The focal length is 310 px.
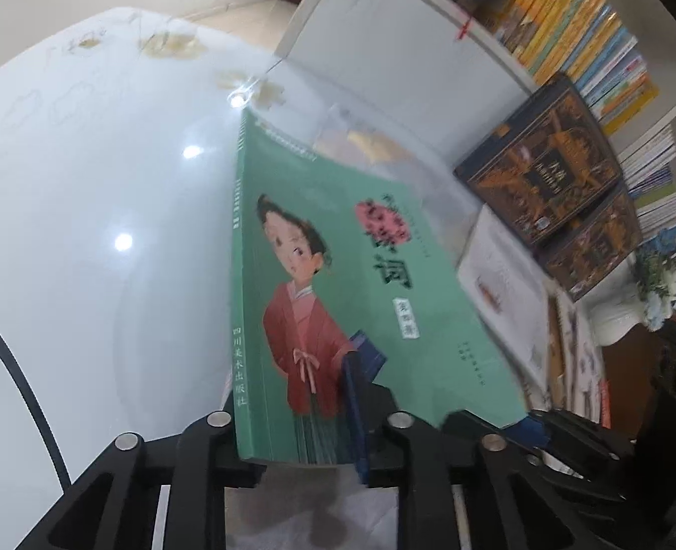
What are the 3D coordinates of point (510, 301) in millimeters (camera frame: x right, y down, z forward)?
(185, 27, 293)

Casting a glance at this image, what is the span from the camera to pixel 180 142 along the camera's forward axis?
0.18 m

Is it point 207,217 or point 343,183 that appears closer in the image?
point 207,217

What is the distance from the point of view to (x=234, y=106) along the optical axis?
229 mm

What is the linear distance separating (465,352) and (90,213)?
0.732 feet

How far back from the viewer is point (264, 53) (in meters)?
0.31

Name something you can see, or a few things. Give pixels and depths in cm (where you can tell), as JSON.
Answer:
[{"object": "bookshelf", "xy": [588, 31]}, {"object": "green poetry book", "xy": [353, 308], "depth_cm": 14.6}]

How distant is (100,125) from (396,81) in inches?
13.30

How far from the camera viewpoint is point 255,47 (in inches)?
12.15

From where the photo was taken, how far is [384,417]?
0.08 meters

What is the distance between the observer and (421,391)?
5.26 inches

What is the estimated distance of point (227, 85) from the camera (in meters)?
0.24

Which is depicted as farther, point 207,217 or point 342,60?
point 342,60

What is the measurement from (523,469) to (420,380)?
0.281ft

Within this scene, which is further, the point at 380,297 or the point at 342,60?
the point at 342,60

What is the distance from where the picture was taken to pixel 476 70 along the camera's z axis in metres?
0.30

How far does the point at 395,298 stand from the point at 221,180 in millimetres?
129

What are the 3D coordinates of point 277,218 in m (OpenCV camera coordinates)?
(-0.027, -0.026, 0.140)
